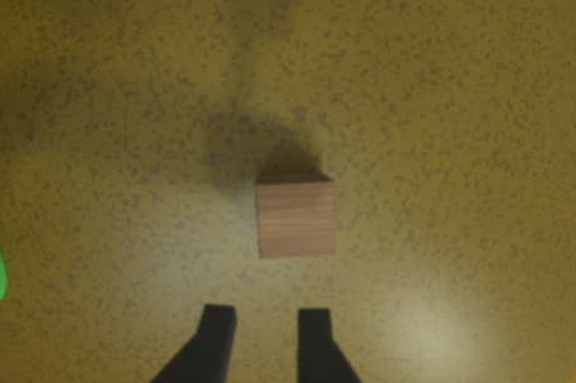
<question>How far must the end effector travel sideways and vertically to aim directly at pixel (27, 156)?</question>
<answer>0.208 m left, 0.006 m up</answer>
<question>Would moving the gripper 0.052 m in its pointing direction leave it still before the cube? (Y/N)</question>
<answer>Y</answer>
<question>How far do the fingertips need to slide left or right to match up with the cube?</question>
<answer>0.007 m right</answer>
